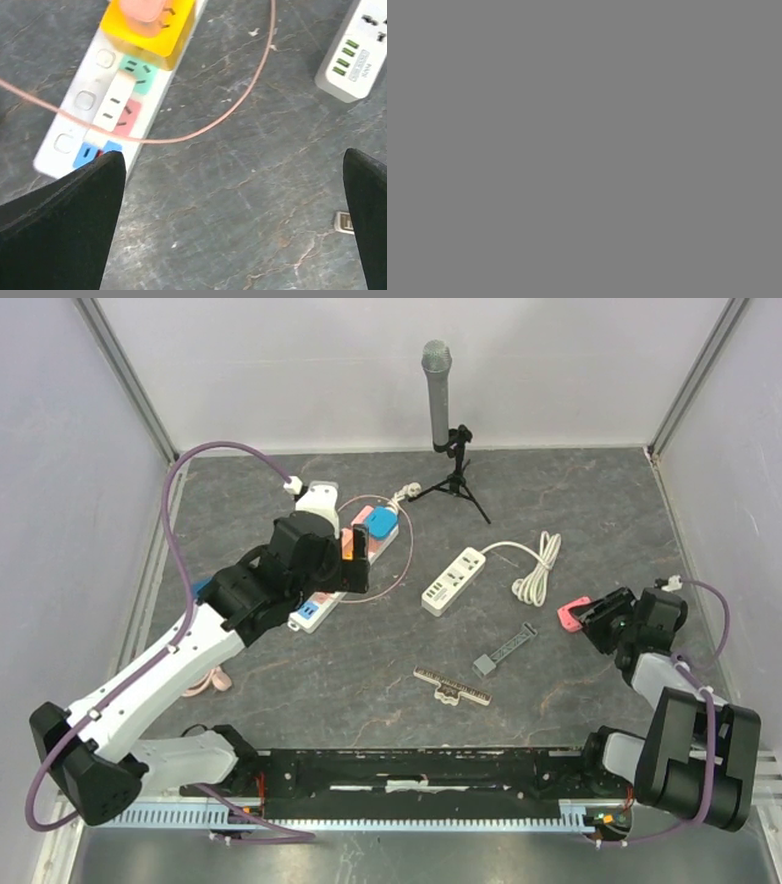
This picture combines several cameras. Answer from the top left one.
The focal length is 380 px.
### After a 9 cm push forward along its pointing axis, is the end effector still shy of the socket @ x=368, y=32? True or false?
true

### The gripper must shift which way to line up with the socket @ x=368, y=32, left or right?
right

